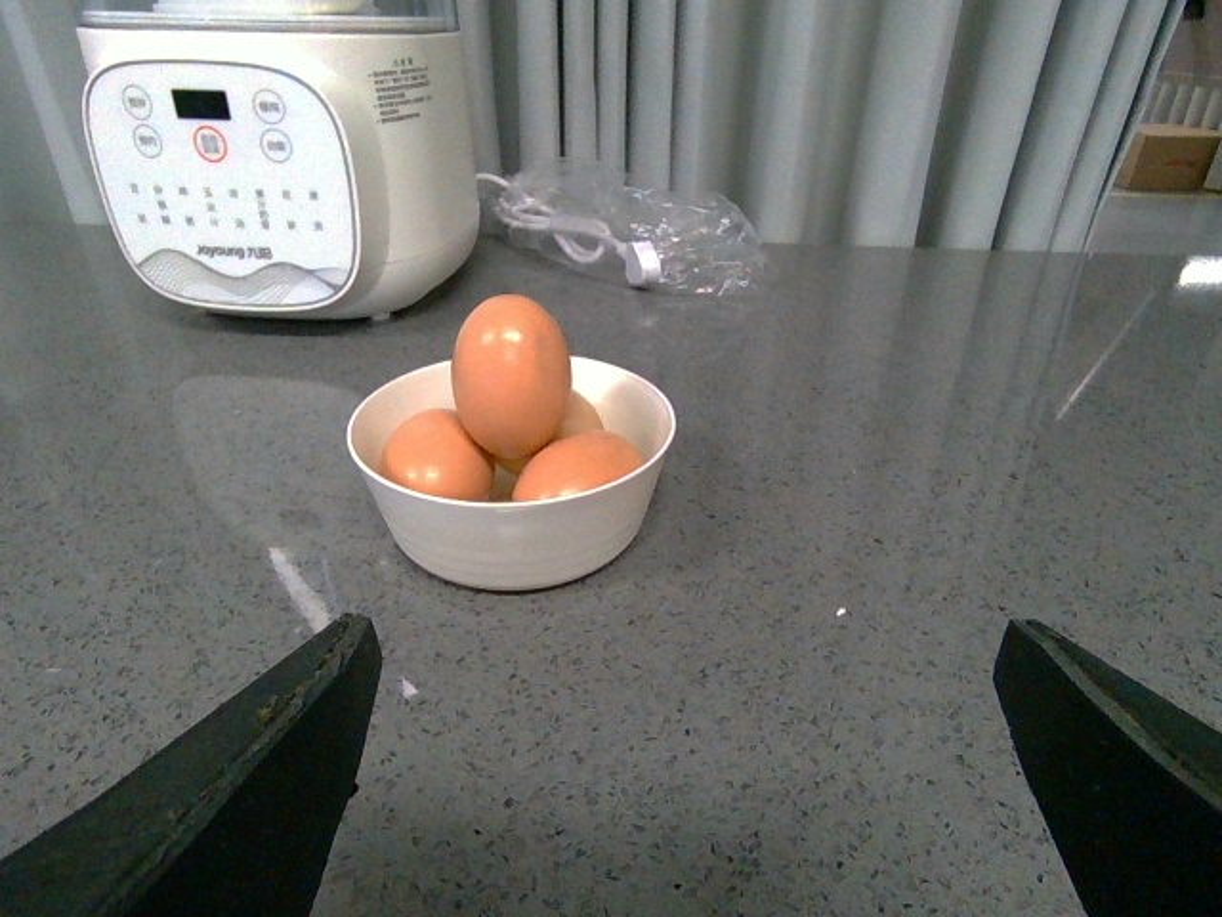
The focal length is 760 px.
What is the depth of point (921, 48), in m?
0.61
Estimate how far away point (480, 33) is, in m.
0.61
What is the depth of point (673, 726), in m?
0.22
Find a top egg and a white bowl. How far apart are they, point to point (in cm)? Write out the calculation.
Top egg: at (510, 371), depth: about 26.0 cm
White bowl: at (541, 543), depth: about 24.7 cm
Gap across the image: about 5.9 cm
Depth gap = 26.0 - 24.7 = 1.3 cm
Total distance = sqrt(gap across the image^2 + depth gap^2) = sqrt(5.9^2 + 1.3^2) = 6.0 cm
